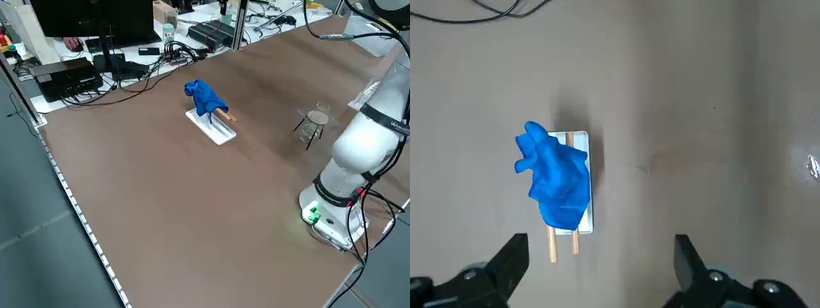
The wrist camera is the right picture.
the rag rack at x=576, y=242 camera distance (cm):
54.8
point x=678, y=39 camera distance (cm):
55.1
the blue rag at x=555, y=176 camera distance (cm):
39.8
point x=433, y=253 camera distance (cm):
58.4
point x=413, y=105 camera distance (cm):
55.3
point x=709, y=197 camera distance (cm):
58.7
